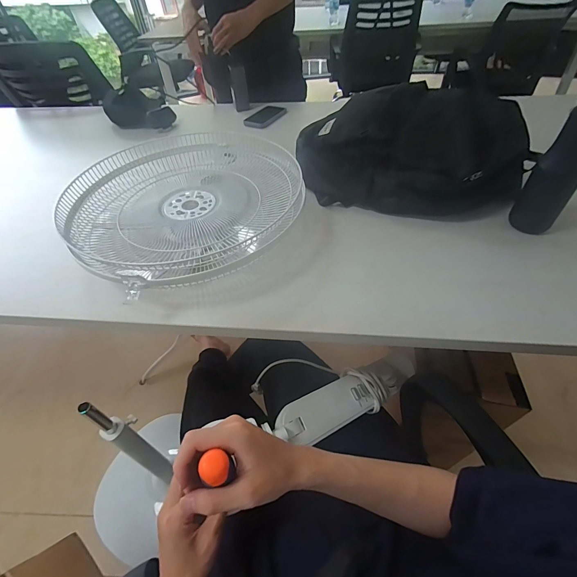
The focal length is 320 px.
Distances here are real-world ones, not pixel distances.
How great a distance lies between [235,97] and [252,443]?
3.572ft

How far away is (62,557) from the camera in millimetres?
562

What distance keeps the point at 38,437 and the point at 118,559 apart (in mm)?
554

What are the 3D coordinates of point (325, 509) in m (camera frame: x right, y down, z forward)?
(0.050, 0.296, 0.430)

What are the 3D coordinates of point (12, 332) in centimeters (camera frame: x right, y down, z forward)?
(-113.3, 18.2, 131.7)

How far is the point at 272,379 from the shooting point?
0.741 metres

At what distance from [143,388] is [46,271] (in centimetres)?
76.6

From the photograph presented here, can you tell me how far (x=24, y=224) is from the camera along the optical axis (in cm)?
71.2

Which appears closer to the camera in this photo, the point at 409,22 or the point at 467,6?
the point at 409,22

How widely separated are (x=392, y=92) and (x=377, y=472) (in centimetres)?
70.4

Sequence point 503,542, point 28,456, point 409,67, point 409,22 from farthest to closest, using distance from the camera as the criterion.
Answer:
point 409,67
point 409,22
point 28,456
point 503,542

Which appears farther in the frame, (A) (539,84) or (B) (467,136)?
(A) (539,84)

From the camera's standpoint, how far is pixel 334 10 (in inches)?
77.95

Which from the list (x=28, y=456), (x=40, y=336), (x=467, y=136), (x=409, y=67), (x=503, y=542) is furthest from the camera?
(x=409, y=67)

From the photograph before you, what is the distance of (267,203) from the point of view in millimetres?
661

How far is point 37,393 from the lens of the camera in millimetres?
1307

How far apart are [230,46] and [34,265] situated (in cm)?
87.0

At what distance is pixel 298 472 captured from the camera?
1.068 feet

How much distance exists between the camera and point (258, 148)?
0.696 metres

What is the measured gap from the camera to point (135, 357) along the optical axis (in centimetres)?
132.9

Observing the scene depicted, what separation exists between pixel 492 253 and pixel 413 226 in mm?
153

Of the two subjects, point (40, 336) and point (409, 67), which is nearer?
point (40, 336)

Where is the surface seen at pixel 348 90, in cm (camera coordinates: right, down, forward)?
(38.5, -126.3, 204.4)
